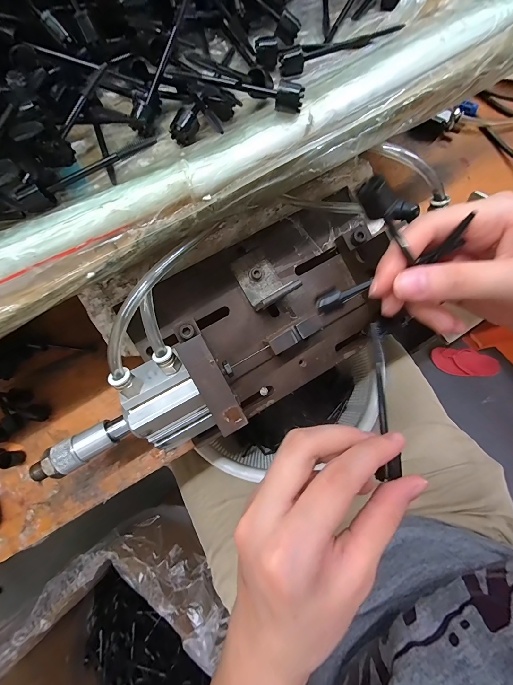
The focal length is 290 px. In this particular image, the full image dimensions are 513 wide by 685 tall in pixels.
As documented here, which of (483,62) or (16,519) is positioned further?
(16,519)

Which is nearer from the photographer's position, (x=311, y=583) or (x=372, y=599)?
(x=311, y=583)

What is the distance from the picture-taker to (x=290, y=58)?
0.20 meters

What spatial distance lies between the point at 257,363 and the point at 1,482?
264 mm

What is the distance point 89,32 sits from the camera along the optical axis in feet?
0.60

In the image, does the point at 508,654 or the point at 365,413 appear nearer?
the point at 508,654

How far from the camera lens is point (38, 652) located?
545 mm

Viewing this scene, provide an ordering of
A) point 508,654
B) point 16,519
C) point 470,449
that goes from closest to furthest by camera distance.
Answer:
point 508,654
point 16,519
point 470,449

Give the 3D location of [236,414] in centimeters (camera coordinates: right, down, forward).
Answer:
(-1.4, 4.9, 20.1)

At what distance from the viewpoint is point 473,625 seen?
0.19 meters

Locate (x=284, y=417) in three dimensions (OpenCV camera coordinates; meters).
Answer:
(0.048, 0.128, 0.503)

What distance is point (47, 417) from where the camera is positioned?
28.4 cm

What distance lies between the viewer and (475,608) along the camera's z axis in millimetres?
197

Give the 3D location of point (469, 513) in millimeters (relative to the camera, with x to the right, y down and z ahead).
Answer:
(268, 214, 367)

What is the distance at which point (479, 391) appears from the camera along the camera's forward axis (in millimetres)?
1011

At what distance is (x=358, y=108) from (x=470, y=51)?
0.340 feet

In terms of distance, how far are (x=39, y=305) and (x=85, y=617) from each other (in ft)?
2.74

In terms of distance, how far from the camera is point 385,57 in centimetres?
19.8

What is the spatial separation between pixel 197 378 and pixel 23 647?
2.117 ft

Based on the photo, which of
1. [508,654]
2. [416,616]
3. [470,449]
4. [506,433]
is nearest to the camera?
[508,654]

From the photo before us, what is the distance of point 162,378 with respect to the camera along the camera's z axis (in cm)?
20.7

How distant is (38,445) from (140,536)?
36.1 centimetres

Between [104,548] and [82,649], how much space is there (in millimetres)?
344
